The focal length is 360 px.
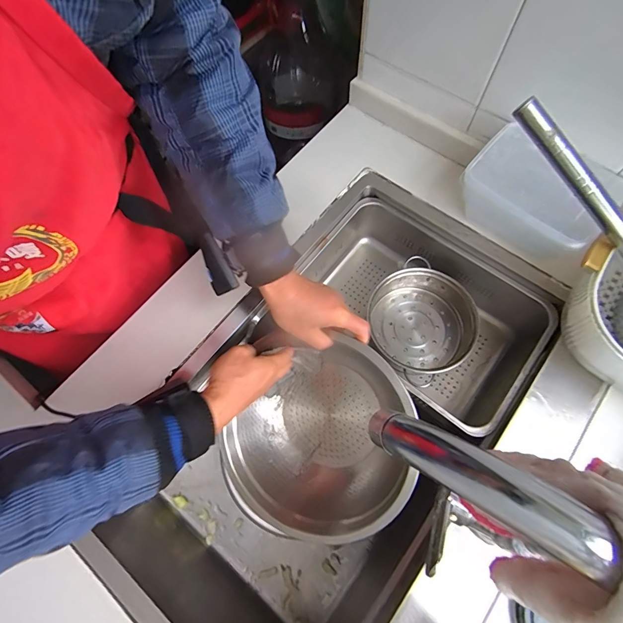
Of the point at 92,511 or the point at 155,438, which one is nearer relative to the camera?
the point at 92,511

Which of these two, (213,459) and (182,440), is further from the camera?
(213,459)

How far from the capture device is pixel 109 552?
0.418m

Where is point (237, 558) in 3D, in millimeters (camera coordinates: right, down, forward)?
(-119, 397, 579)

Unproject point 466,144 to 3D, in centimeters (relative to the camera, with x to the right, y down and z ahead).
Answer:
(23.9, -25.7, 55.6)

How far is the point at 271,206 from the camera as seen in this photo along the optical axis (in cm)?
37.2

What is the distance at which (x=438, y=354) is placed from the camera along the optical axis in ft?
1.979

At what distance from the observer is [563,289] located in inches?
20.12

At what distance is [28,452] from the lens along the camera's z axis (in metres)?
0.269

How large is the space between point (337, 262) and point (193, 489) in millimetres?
474

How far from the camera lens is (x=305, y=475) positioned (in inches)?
22.25

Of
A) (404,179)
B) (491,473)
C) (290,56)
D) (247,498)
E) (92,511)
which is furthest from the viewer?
(290,56)

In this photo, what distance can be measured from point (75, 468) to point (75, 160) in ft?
0.732

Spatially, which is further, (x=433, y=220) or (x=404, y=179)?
(x=404, y=179)

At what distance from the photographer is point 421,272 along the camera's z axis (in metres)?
0.601

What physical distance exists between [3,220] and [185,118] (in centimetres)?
19.3

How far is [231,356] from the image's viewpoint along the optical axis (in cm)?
42.0

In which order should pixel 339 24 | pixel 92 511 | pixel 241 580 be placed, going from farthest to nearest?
pixel 339 24, pixel 241 580, pixel 92 511

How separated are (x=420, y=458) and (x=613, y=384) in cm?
42.0

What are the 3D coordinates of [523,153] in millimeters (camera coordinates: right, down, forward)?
(279, -208, 473)

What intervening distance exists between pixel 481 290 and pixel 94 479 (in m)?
0.563

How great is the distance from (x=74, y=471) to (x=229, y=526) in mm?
405

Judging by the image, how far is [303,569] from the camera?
58.2cm
